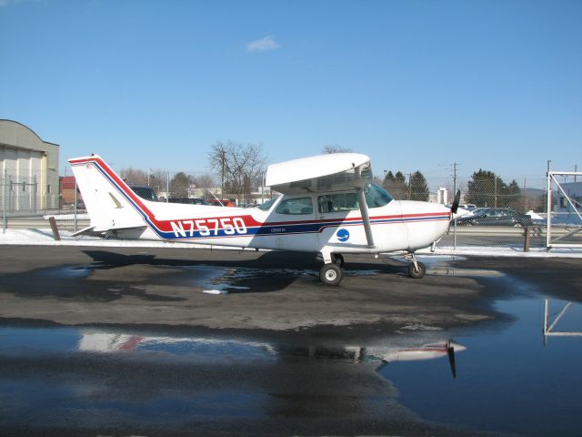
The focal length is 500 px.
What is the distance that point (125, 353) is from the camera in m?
5.65

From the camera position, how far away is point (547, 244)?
16.5 metres

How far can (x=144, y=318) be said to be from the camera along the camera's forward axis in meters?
7.37

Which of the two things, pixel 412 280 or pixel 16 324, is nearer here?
pixel 16 324

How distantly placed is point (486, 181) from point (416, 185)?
319 cm

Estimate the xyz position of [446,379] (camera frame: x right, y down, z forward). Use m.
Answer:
(1.51, 1.57, 4.92)

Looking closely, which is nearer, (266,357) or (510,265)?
(266,357)

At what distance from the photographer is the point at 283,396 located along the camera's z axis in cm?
448

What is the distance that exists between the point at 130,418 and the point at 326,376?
6.29 feet

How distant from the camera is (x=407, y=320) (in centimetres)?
740

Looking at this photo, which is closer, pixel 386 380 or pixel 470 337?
pixel 386 380

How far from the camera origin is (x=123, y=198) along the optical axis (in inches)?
459

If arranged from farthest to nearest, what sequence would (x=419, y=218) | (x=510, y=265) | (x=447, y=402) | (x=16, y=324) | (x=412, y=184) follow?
(x=412, y=184), (x=510, y=265), (x=419, y=218), (x=16, y=324), (x=447, y=402)

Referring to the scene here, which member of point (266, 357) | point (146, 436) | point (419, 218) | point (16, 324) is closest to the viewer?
point (146, 436)

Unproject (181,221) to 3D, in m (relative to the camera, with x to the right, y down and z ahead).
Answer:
(-2.50, 0.07, 11.49)

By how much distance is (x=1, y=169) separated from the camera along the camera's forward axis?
50.4m

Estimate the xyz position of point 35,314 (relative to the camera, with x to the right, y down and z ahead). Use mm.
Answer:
(-3797, 1428, 7492)

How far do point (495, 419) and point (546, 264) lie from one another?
11.7 metres

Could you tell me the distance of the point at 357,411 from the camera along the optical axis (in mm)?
4164

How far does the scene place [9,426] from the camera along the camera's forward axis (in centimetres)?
380

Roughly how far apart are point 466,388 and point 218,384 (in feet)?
7.56

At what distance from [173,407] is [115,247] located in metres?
14.0

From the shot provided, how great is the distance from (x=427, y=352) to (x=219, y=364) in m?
2.37
